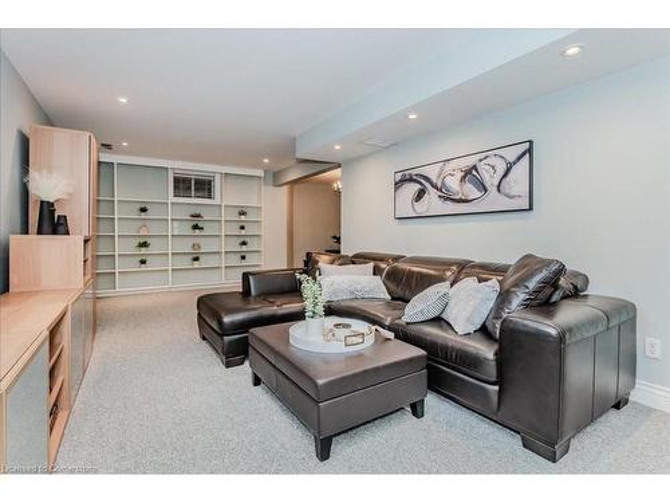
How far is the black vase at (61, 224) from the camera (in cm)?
275.4
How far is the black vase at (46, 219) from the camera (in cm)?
268.8
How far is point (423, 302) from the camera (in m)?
2.373
